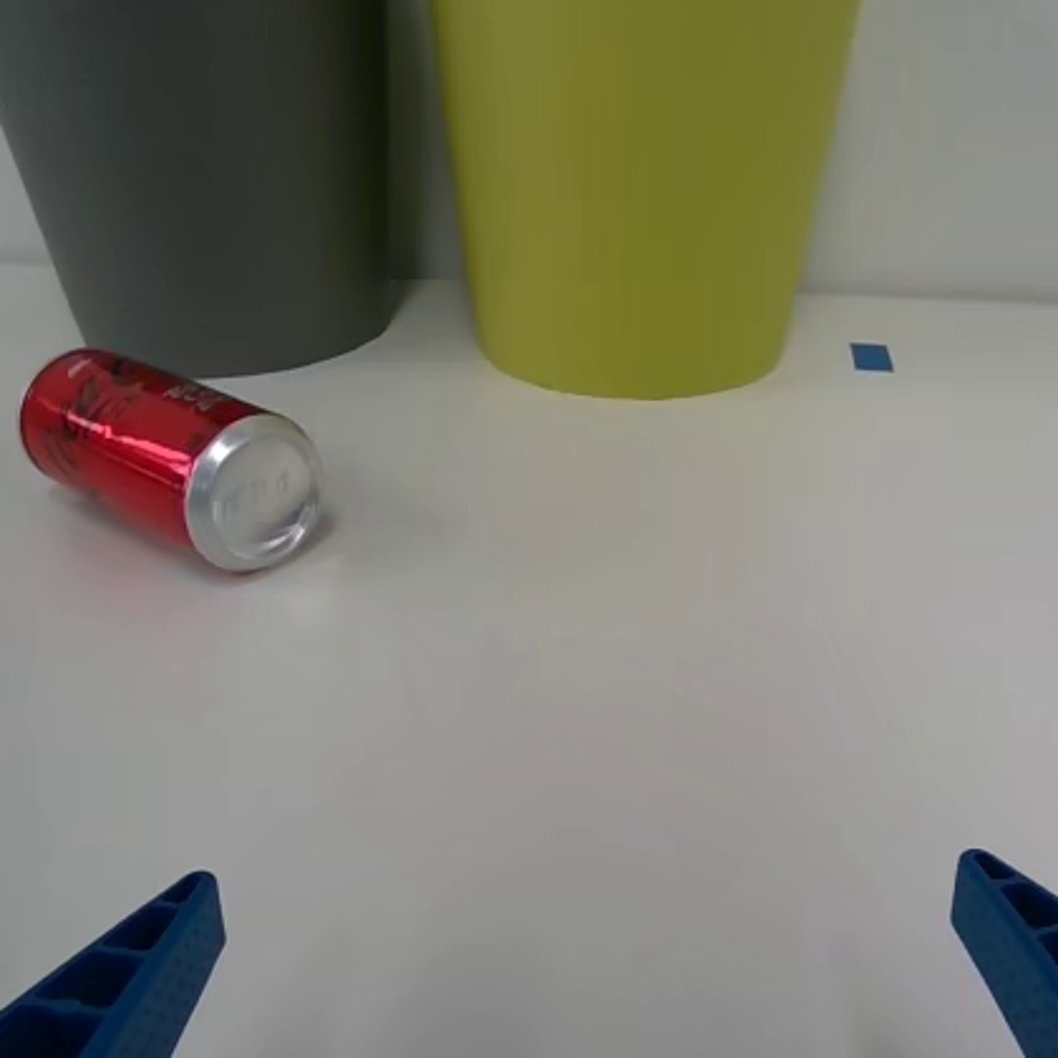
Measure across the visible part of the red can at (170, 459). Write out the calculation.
Physical size ~ 5.3 cm
Opposite edges: (137, 530), (205, 387)
Size in pixels = sqrt((205 - 137)**2 + (530 - 387)**2) = 158 px
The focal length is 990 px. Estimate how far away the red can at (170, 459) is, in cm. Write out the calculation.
Depth = focal length * physical size / size in pixels = 990 * 5.3 / 158 = 33.2 cm
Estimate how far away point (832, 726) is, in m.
0.270
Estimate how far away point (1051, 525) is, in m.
0.364
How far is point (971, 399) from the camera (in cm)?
45.9
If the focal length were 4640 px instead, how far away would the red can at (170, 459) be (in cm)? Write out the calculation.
Depth = focal length * physical size / size in pixels = 4640 * 5.3 / 158 = 155.6 cm
